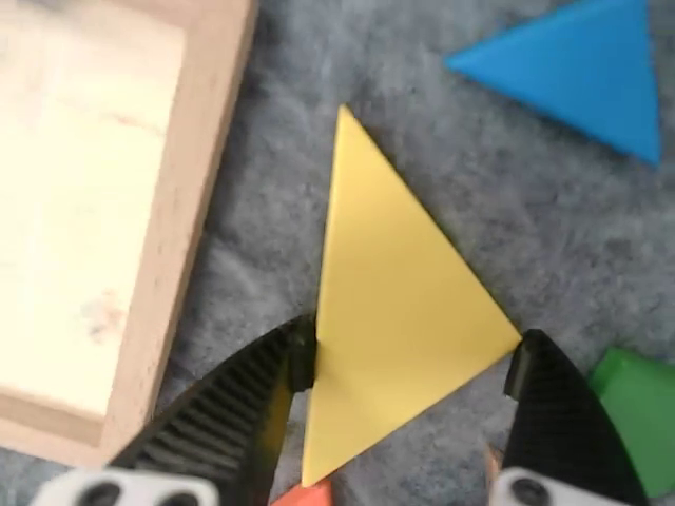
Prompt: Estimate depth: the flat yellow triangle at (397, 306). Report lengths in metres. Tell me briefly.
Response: 0.231 m.

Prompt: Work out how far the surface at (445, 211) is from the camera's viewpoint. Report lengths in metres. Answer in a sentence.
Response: The depth is 0.229 m.

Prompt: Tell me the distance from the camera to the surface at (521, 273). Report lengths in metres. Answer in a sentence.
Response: It's 0.239 m away.

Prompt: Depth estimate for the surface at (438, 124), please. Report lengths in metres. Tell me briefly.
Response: About 0.213 m.

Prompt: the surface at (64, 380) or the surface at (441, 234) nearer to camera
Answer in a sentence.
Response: The surface at (441, 234) is the nearer one.

